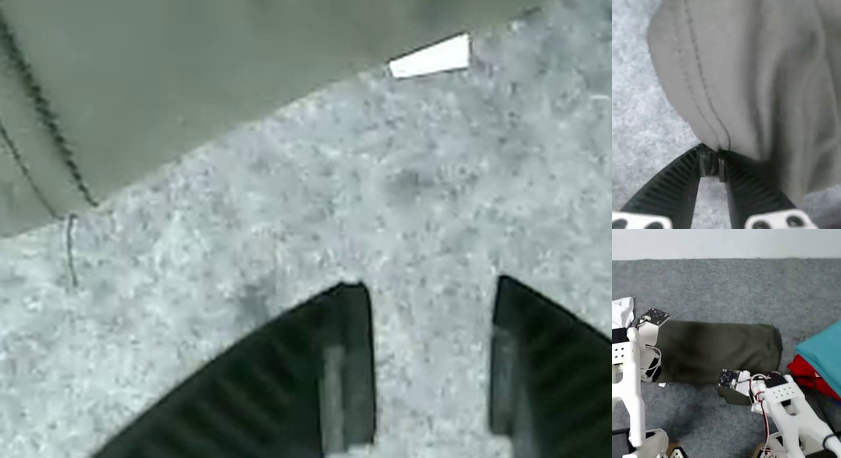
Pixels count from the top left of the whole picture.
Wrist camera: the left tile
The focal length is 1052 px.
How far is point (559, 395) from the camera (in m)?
0.11
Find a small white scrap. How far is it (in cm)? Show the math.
Position in the image: (433, 59)
Opposite edges: (390, 76), (469, 50)
Size in pixels = sqrt((469 - 390)**2 + (76 - 50)**2) = 83 px
Real size ~ 1.5 cm
Depth = focal length * real size / size in pixels = 1052 * 1.5 / 83 = 19.0 cm
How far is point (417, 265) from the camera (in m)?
0.20
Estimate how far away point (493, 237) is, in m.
0.20
